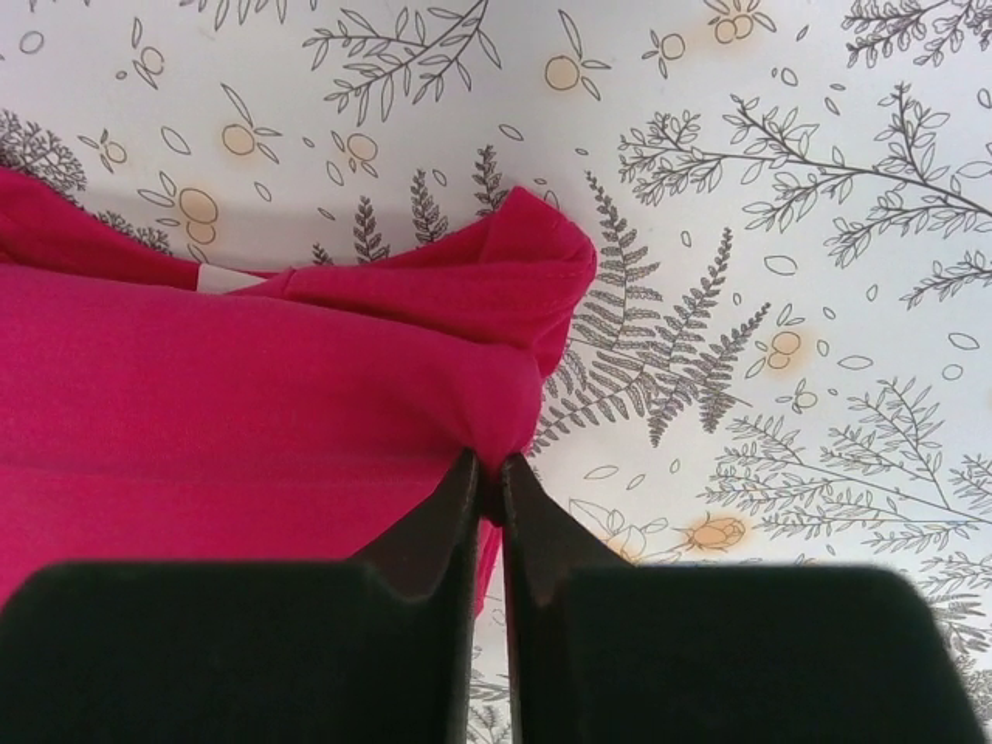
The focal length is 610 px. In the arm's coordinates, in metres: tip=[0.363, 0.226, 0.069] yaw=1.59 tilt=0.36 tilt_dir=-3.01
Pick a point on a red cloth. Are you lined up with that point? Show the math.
Red cloth: at (273, 419)
Where the gripper would land: (499, 355)
Offset right in the picture ≈ -0.059 m
Offset up in the picture ≈ 0.001 m
Picture right, in the arm's axes = (cos(yaw), sin(yaw)) = (cos(1.59), sin(1.59)) = (-0.019, 1.000)
Picture up, in the arm's axes = (-sin(yaw), cos(yaw)) = (-1.000, -0.019)
Move = offset right * picture right + offset up * picture up = -0.059 * (-0.019, 1.000) + 0.001 * (-1.000, -0.019) = (0.000, -0.059) m
New position = tip + move = (0.363, 0.226) + (0.000, -0.059) = (0.363, 0.167) m
Distance to move = sqrt(0.000^2 + (-0.059)^2) = 0.059 m
Lined up (within 0.02 m)? 0.059 >= 0.02, so no
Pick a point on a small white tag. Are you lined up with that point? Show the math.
Small white tag: at (214, 279)
Where the gripper would land: (499, 355)
Offset right in the picture ≈ -0.087 m
Offset up in the picture ≈ 0.026 m
Picture right, in the arm's axes = (cos(yaw), sin(yaw)) = (cos(1.59), sin(1.59)) = (-0.019, 1.000)
Picture up, in the arm's axes = (-sin(yaw), cos(yaw)) = (-1.000, -0.019)
Move = offset right * picture right + offset up * picture up = -0.087 * (-0.019, 1.000) + 0.026 * (-1.000, -0.019) = (-0.024, -0.087) m
New position = tip + move = (0.363, 0.226) + (-0.024, -0.087) = (0.339, 0.139) m
Distance to move = sqrt((-0.024)^2 + (-0.087)^2) = 0.090 m
Lined up (within 0.02 m)? 0.090 >= 0.02, so no
